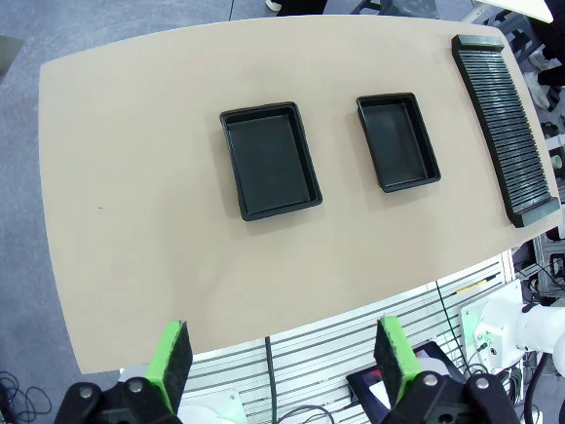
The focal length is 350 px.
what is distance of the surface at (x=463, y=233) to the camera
About 67.7 cm.
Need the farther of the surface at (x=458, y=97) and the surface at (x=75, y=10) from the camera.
The surface at (x=75, y=10).
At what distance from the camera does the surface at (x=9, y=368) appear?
About 115.6 cm.
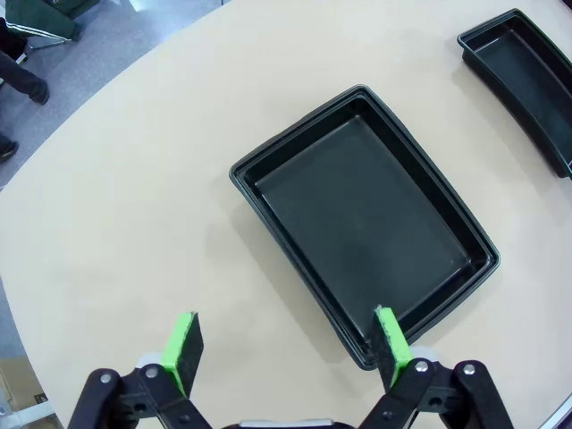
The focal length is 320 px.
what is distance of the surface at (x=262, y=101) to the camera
About 29.2 cm.
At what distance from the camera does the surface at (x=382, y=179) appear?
About 26.4 cm.
